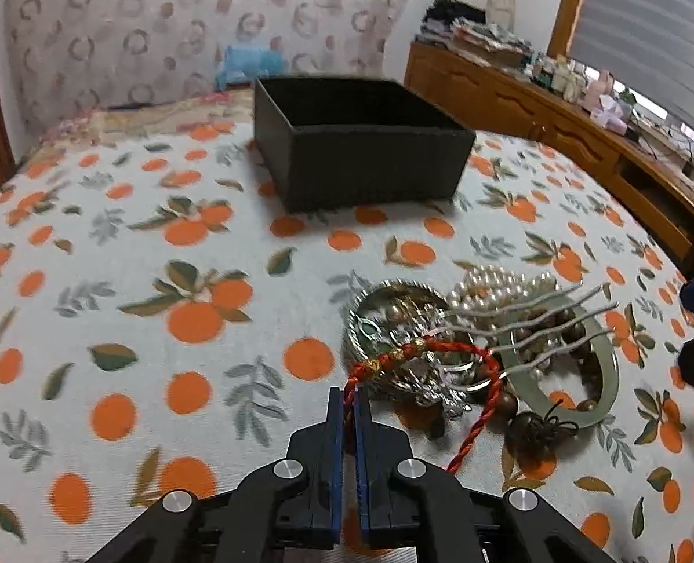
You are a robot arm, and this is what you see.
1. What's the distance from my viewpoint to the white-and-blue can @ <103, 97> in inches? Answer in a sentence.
I can't answer that: there isn't a white-and-blue can in the photo.
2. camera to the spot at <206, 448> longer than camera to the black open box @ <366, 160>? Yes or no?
No.
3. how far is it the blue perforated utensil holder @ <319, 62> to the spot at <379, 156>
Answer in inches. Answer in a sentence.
I can't see the blue perforated utensil holder here.
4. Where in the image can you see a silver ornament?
<440, 391>
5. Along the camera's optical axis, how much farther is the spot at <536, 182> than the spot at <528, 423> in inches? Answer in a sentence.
How much farther the spot at <536, 182> is than the spot at <528, 423> from the camera: 7.8 inches.
